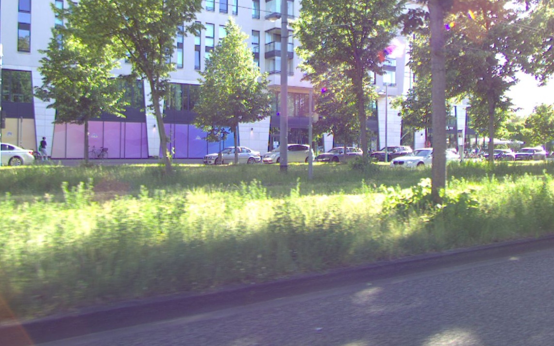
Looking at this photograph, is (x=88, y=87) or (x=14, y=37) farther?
(x=14, y=37)

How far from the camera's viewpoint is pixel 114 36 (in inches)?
668

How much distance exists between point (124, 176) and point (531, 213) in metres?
11.5

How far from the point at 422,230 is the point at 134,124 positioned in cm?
3814

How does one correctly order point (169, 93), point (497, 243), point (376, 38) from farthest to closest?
point (376, 38), point (169, 93), point (497, 243)

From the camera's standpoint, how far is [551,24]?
537 inches

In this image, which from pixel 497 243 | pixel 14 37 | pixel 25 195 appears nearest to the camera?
pixel 497 243

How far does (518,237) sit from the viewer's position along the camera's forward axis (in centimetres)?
722

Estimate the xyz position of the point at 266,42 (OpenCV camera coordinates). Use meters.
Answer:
(-1.18, -13.16, 49.40)

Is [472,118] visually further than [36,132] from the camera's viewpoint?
Yes

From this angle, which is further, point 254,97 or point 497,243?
point 254,97

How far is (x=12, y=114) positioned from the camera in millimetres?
35709

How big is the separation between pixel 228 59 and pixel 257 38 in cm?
1949

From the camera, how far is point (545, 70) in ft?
109

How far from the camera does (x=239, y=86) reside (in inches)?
1185

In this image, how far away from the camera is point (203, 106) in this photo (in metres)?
31.6

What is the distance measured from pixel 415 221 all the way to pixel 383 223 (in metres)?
0.46

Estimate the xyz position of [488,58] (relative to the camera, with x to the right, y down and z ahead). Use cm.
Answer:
(1186, -626, 2794)

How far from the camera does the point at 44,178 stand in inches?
508

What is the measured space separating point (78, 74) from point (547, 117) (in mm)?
50681

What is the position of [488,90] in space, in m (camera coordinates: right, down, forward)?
(12.12, -4.66, 28.78)

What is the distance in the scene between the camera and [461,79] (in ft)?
91.0

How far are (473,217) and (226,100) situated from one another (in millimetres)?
24163
